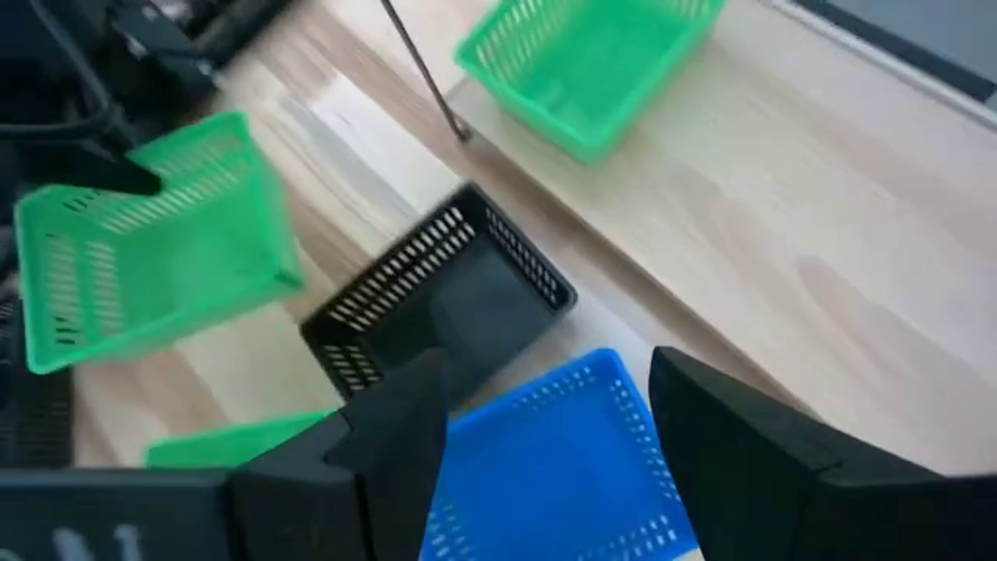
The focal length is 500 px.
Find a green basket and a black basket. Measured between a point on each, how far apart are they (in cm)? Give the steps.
Green basket: at (147, 265), depth ~ 33.9 cm
Black basket: at (461, 293), depth ~ 37.9 cm
Difference in the image plane ~ 21.3 cm
Depth difference = 37.9 - 33.9 = 4.0 cm
Total distance = sqrt(difference in the image plane**2 + depth difference**2) = sqrt(21.3**2 + 4.0**2) = 21.7 cm
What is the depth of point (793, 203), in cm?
30.4
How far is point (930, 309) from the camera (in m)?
0.27
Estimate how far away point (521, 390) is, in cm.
30.0
